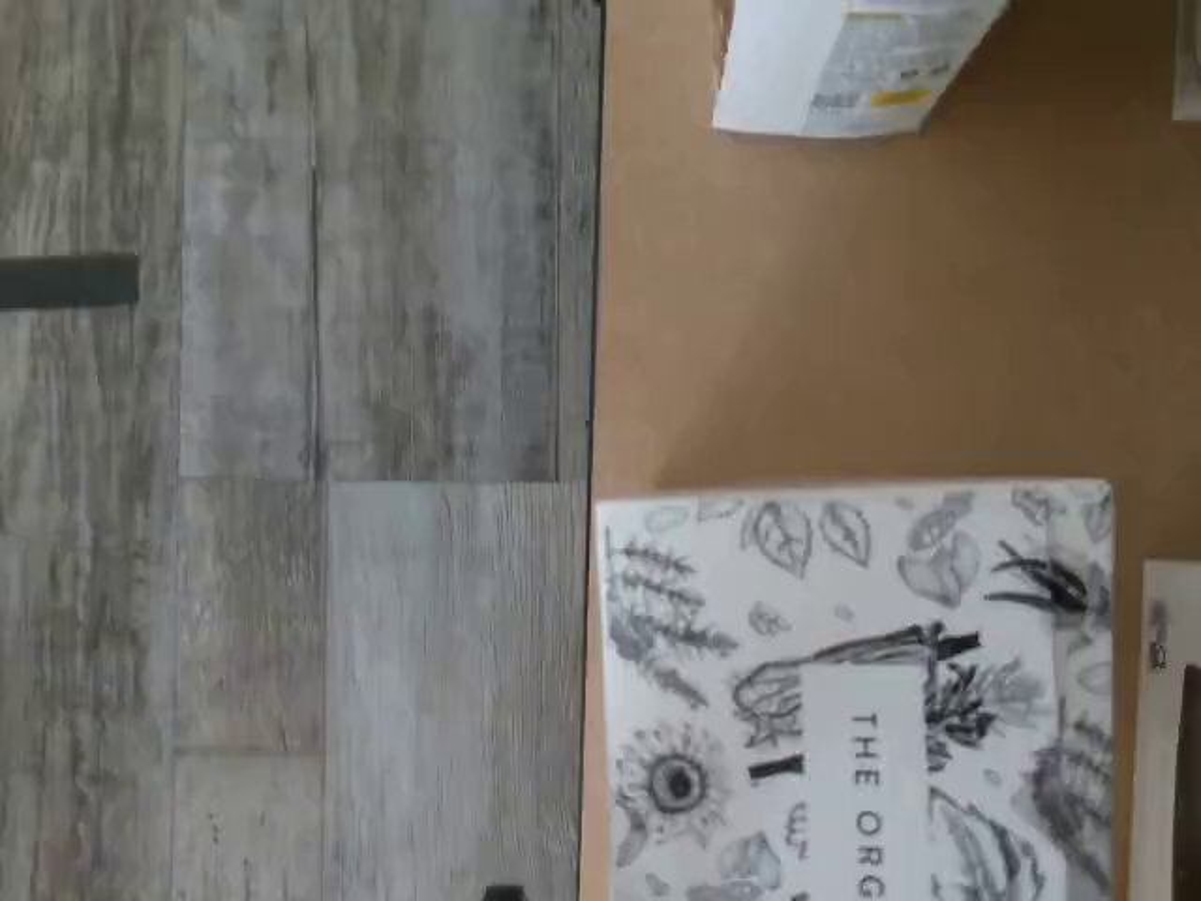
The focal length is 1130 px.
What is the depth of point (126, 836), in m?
0.403
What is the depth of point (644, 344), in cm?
32.5
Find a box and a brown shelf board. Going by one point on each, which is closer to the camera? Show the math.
Box: at (854, 697), depth ≈ 13.7 cm
Brown shelf board: at (807, 320), depth ≈ 32.2 cm
Compare the depths: 13.7 < 32.2
Closer to the camera: box
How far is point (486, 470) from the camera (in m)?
0.401
